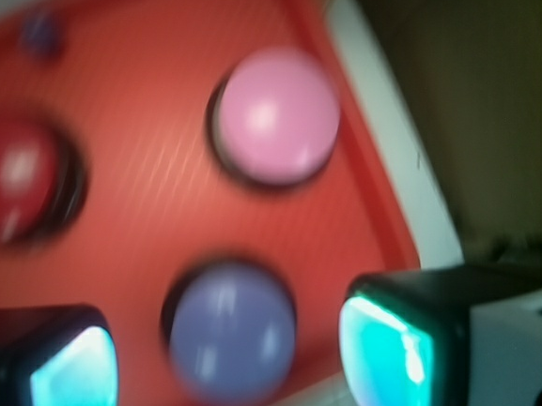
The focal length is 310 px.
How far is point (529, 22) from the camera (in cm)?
13.8
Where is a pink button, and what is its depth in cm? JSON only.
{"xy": [277, 127], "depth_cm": 18.1}
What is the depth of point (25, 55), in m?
0.199
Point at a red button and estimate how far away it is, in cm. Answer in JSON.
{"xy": [1, 160], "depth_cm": 16.6}
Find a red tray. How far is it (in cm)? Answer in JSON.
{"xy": [151, 47], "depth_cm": 20.9}
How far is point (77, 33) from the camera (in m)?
0.204
